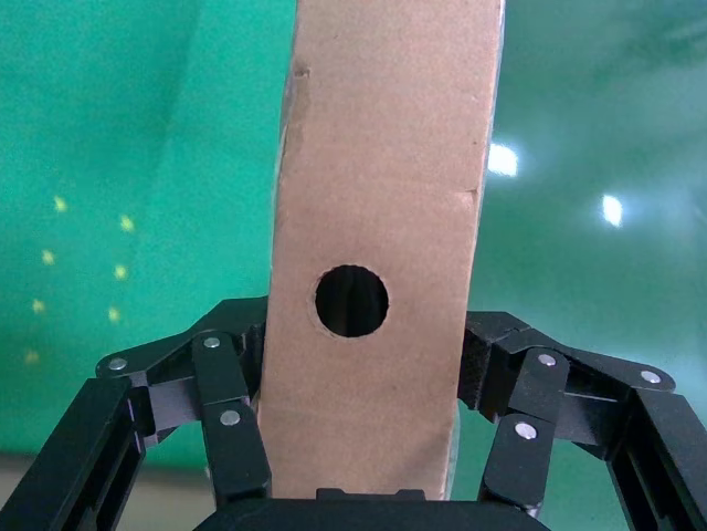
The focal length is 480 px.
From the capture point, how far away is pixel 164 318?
0.529 meters

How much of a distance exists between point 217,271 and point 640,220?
2.568 ft

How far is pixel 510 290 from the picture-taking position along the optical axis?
29.90 inches

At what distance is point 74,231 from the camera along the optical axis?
1.637 feet

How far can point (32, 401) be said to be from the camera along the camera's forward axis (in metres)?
0.456

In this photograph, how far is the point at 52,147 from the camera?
501mm

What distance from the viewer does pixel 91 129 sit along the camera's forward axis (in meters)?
0.522

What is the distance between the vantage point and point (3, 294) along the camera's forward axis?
459 millimetres

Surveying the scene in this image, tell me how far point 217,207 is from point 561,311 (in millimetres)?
568

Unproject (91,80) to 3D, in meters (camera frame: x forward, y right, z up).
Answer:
(0.531, -0.301, 0.213)

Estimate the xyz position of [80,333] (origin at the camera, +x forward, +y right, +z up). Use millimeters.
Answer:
(486, -289, -72)

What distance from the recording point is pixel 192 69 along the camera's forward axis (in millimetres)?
587

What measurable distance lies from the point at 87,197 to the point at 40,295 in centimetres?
11.7

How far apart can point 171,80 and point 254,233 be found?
21.2 centimetres

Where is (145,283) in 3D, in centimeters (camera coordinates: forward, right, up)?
(52.5, -23.5, -2.0)

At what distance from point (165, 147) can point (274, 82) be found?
176mm

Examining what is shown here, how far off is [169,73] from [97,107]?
9.7 cm

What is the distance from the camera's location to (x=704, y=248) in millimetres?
996
